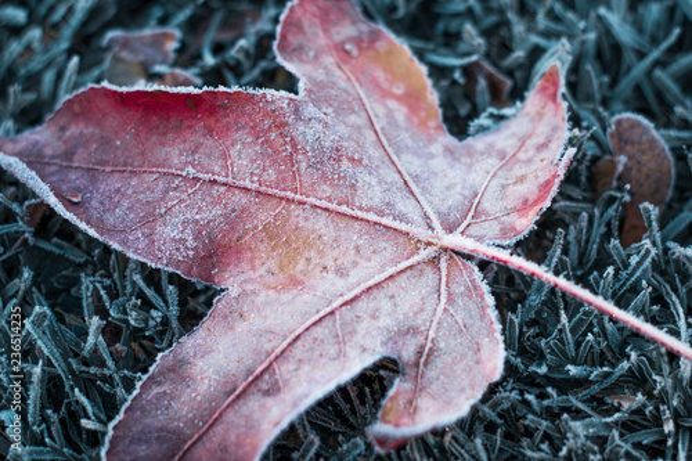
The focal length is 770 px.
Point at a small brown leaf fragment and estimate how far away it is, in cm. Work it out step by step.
Location: (638, 169)
Edges: (634, 114), (640, 240)
Apparent span = √((640 − 634)² + (240 − 114)²) = 126 px
Real span ≈ 2.6 cm
Depth = focal length × real span ÷ apparent span = 770 × 2.6 ÷ 126 = 15.9 cm
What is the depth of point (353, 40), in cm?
15.2
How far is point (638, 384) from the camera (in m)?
0.137
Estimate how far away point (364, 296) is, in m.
0.127
